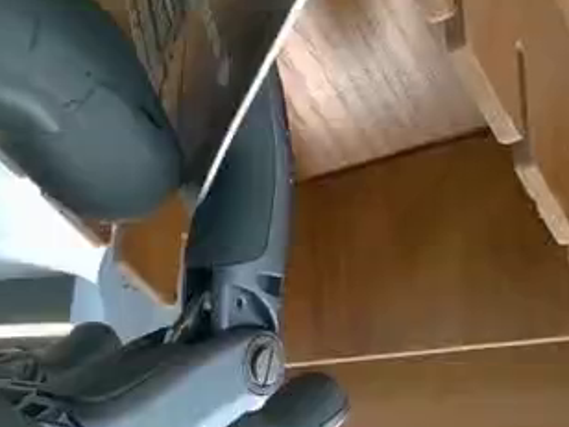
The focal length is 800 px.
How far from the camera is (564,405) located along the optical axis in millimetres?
216

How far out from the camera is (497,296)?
203 mm

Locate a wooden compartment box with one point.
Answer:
(529,281)

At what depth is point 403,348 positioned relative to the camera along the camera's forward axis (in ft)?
0.692

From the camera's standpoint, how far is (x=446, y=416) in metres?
0.230

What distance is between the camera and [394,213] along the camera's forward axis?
0.736 ft

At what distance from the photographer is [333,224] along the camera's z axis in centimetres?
23.3
